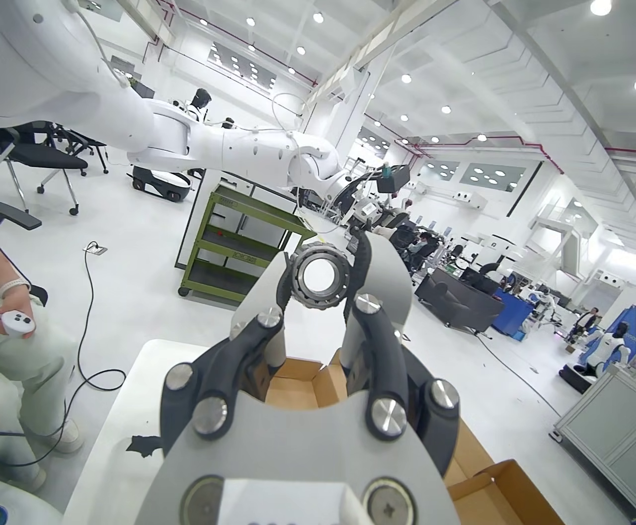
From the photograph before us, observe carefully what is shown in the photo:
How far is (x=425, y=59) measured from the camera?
3.255 metres

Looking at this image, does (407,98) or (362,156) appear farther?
(362,156)

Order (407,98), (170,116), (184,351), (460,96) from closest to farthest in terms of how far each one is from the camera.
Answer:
(170,116) < (184,351) < (460,96) < (407,98)

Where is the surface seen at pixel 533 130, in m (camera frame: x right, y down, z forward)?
(3.313, -1.762, 3.222)

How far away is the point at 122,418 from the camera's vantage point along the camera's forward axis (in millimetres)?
393

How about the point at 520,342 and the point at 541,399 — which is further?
the point at 520,342

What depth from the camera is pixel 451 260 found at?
339.0 centimetres

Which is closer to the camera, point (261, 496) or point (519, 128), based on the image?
point (261, 496)

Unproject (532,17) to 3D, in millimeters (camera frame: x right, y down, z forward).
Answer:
(2125, -2207, 1906)

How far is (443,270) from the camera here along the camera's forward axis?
306.8cm

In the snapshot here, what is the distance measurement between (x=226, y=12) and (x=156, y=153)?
623.4 centimetres

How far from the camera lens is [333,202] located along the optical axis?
0.486 m

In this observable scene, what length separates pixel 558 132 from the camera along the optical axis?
2.926 m

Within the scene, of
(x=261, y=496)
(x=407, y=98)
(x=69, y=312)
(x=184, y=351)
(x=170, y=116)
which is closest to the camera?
(x=261, y=496)

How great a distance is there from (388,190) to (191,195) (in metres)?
3.632

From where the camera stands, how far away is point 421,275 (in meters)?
4.041

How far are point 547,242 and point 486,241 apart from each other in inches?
120.13

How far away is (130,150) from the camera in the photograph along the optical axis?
379 millimetres

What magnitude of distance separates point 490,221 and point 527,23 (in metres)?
3.794

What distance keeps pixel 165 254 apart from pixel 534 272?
20.404 feet

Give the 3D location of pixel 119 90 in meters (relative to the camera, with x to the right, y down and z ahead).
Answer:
(-0.235, -0.197, 0.277)

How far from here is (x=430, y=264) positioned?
3.827m

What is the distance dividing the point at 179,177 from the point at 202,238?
2049mm
